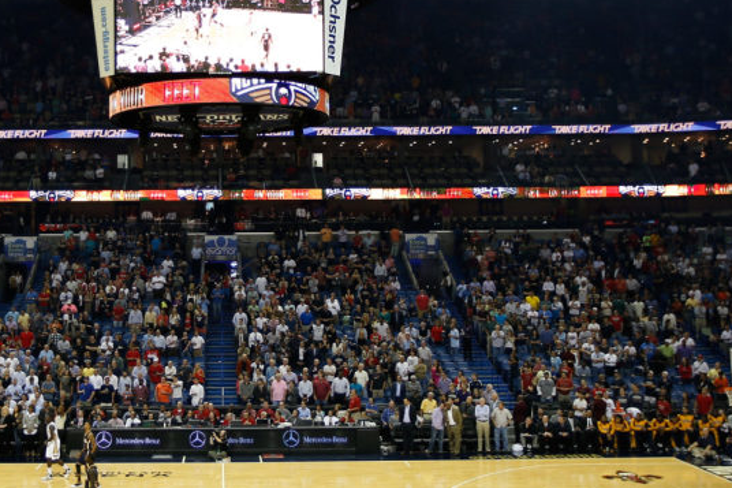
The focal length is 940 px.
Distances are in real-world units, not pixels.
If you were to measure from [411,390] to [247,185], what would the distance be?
13.3m

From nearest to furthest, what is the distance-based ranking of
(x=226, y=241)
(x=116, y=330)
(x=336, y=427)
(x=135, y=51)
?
(x=135, y=51) → (x=336, y=427) → (x=116, y=330) → (x=226, y=241)

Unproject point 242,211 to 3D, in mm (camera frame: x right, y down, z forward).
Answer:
(-5247, -1375, 39733)

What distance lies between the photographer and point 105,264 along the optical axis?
33.7 m

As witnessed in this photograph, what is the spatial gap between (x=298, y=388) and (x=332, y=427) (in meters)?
2.56

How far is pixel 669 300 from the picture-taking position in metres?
34.2

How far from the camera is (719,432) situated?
27.0 meters

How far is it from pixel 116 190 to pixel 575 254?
57.4 ft

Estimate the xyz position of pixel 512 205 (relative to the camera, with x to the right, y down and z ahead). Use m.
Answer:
(6.38, -1.78, 43.50)

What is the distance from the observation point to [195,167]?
38114mm

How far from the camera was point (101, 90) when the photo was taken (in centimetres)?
3817

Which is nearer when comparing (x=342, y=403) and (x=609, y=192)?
(x=342, y=403)

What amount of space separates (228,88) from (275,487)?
34.0ft

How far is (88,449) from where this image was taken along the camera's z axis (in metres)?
17.5

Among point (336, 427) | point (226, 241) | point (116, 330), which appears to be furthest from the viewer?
point (226, 241)

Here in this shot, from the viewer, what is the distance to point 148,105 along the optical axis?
14640 mm

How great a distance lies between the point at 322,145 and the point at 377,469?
64.2ft

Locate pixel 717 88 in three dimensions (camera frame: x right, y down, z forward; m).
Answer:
(14.18, -6.48, 40.77)

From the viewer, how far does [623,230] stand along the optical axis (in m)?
39.2

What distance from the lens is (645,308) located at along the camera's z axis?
108 feet

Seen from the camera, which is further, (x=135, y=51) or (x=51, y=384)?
(x=51, y=384)

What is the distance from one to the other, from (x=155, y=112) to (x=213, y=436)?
37.9 feet

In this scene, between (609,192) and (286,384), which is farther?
(609,192)
